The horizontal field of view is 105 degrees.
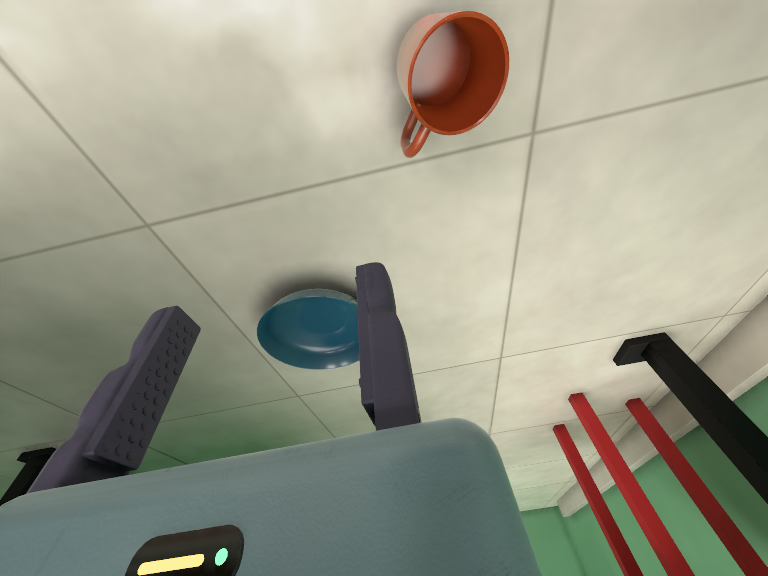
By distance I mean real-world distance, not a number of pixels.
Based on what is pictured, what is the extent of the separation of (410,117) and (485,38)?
0.089 m

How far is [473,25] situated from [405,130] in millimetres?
99

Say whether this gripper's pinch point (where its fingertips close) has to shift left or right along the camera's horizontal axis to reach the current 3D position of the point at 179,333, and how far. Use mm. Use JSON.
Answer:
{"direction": "left", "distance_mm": 70}

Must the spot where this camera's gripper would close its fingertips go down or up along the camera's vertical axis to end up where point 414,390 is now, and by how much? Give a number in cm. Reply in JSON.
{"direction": "down", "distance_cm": 3.0}

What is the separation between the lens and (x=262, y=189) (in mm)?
369

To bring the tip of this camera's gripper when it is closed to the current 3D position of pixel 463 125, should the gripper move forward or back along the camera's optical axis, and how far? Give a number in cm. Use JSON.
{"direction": "forward", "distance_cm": 14.4}

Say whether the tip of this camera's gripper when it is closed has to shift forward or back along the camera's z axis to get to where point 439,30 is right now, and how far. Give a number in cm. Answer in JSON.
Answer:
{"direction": "forward", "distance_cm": 15.7}

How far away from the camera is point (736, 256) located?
53.4 cm

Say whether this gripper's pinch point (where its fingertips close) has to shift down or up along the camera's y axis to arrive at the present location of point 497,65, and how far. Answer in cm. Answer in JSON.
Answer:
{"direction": "up", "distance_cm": 17.9}

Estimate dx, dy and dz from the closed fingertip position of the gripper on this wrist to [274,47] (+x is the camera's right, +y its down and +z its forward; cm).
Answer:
(-9.3, -22.3, 15.9)

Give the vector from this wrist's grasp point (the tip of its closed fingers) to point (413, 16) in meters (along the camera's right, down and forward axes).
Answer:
(0.037, -0.247, 0.153)

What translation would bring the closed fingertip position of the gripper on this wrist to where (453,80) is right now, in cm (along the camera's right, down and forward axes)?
(8.1, -21.0, 18.5)

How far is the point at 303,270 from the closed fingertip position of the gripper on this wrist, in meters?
0.364

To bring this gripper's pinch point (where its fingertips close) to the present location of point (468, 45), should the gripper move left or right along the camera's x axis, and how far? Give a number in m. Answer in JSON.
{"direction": "right", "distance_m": 0.091}

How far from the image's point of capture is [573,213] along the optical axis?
1.434 feet

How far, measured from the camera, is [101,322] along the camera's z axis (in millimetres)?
499

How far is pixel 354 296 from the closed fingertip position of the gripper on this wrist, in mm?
396

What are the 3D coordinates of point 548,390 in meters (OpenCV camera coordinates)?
(0.469, 0.292, 0.843)

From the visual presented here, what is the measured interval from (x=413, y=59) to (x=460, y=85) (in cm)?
11.1

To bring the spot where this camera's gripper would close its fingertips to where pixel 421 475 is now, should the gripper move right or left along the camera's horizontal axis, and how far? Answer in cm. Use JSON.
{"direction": "right", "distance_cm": 1.6}
